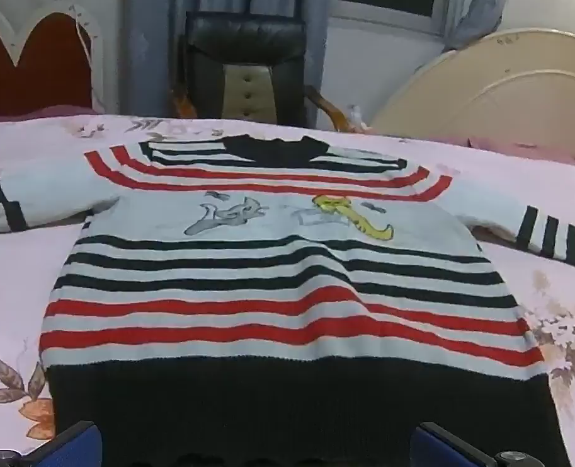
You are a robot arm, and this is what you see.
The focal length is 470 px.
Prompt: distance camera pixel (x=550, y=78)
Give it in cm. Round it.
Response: ~187 cm

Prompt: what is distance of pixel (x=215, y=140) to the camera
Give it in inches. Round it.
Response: ~26 in

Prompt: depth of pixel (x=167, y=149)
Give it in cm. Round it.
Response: ~63 cm

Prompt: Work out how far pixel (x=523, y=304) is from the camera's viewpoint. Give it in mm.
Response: ~424 mm

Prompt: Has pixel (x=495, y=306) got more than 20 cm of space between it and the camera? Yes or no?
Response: yes

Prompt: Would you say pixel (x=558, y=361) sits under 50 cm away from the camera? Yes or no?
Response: yes

